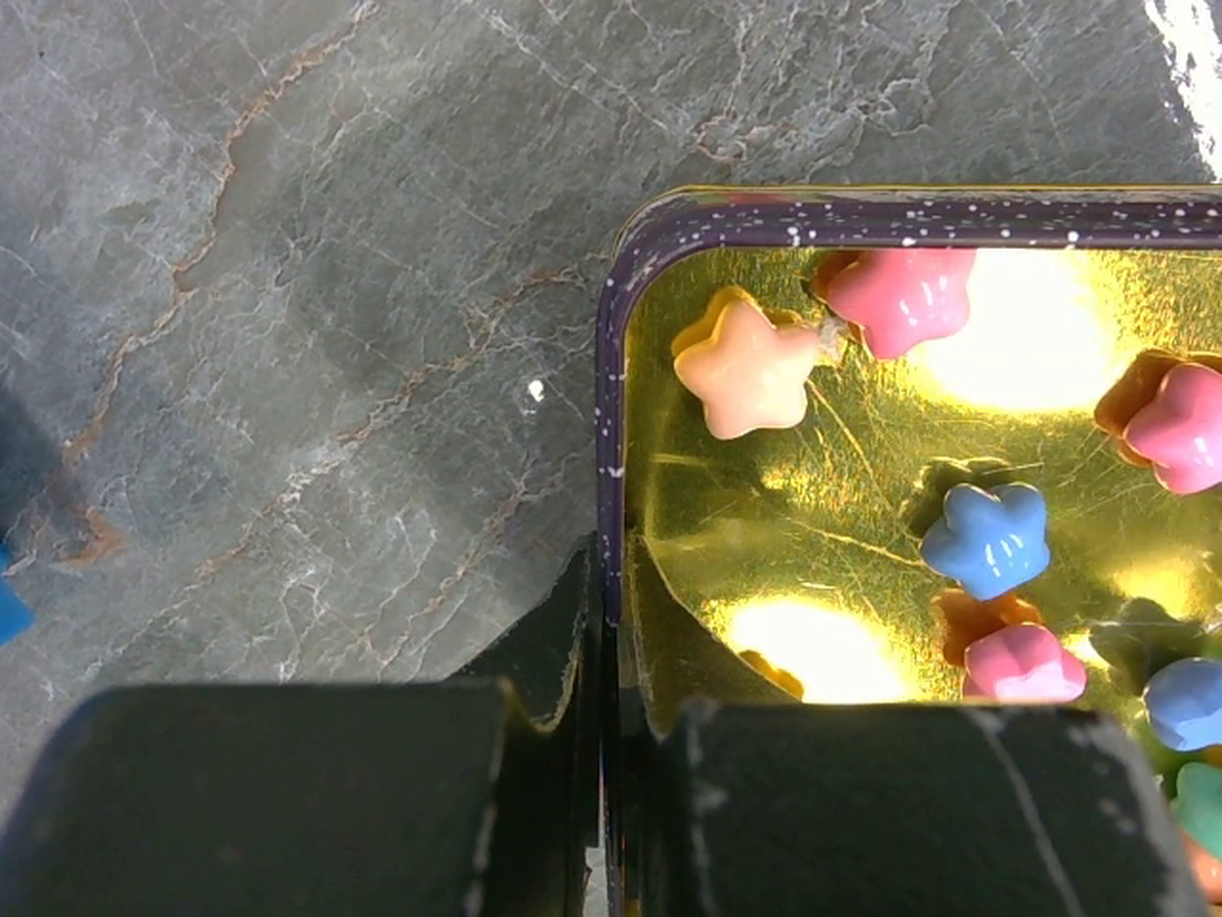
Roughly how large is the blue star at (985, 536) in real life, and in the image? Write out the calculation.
Actual span ~ 2.2 cm
Edges: (985, 491), (985, 598)
Span in pixels = 598 - 491 = 107 px
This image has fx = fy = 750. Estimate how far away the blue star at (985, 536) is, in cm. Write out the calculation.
Depth = focal length * actual span / span in pixels = 750 * 2.2 / 107 = 15.4 cm
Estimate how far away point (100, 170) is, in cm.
15.3
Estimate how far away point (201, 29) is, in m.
0.145
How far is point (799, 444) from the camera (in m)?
0.153
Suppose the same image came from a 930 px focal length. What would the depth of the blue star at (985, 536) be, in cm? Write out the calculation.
Depth = focal length * actual span / span in pixels = 930 * 2.2 / 107 = 19.1 cm
